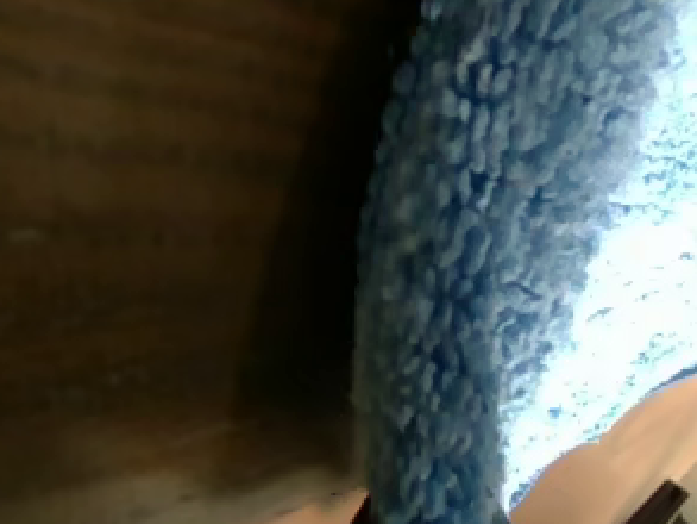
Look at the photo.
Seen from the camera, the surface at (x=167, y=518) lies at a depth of 7.9 cm.
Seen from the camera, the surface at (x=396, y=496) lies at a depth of 7.7 cm.
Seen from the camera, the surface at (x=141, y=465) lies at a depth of 7.2 cm.
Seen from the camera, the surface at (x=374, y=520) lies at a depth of 7.8 cm.
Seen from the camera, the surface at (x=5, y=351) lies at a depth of 5.3 cm.
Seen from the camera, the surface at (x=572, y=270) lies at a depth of 11.1 cm.
